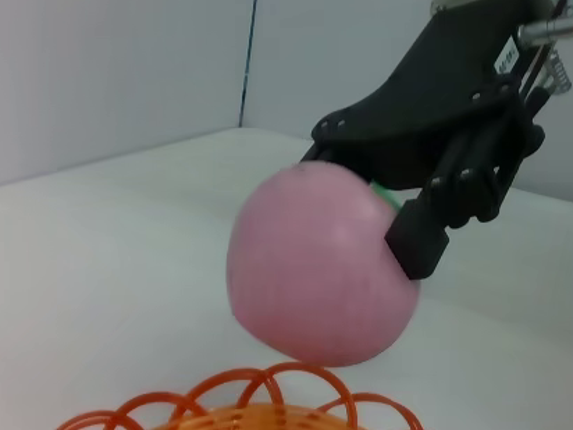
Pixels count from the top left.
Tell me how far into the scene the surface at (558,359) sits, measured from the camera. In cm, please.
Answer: 45.1 cm.
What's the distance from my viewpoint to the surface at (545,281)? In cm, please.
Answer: 56.2 cm.
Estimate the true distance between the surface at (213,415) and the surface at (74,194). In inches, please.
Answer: 14.5 in.
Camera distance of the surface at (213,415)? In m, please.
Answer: 0.284 m.
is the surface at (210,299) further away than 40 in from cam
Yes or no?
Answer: No.
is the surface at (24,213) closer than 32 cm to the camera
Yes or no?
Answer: No.
